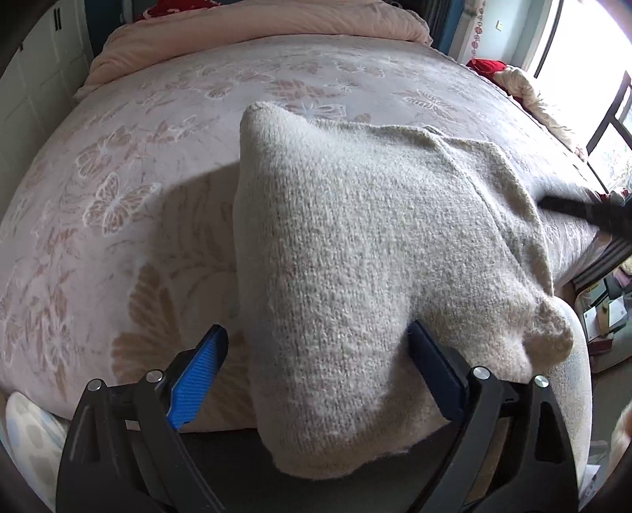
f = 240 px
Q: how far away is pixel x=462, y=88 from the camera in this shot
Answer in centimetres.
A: roughly 46.9cm
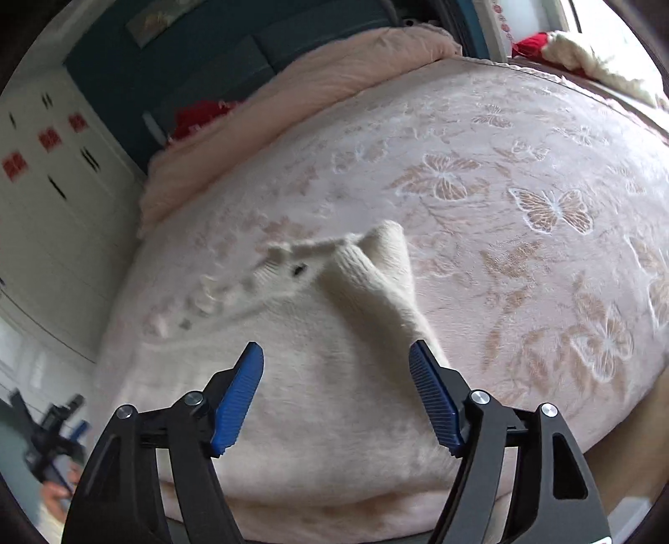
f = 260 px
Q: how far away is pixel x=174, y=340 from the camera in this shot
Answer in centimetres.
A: roughly 39.6cm
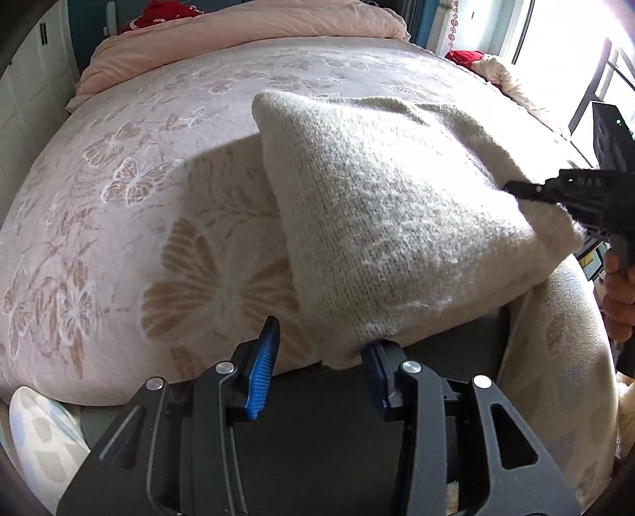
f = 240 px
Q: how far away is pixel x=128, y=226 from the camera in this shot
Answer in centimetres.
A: roughly 19.2cm
